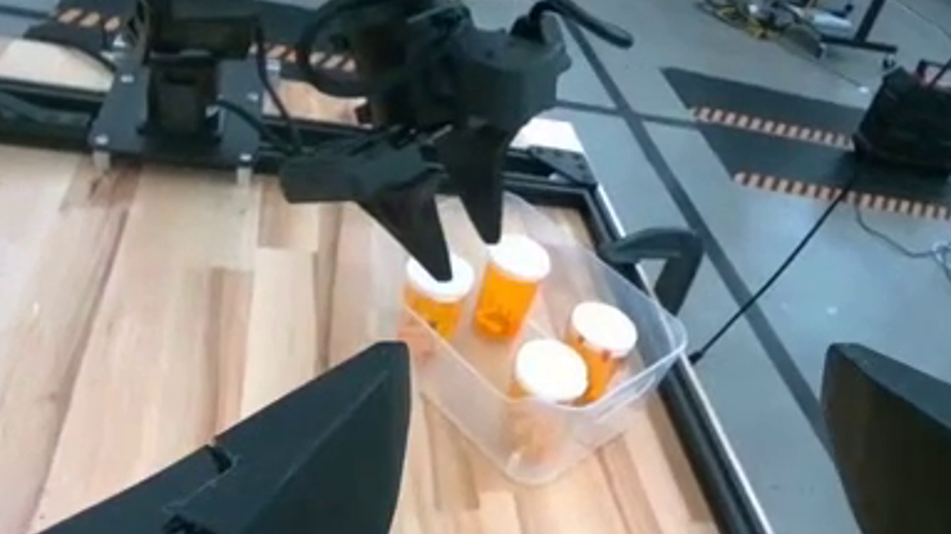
Input: The round white cap at (547, 368) — left of the gripper or not?
Output: Yes
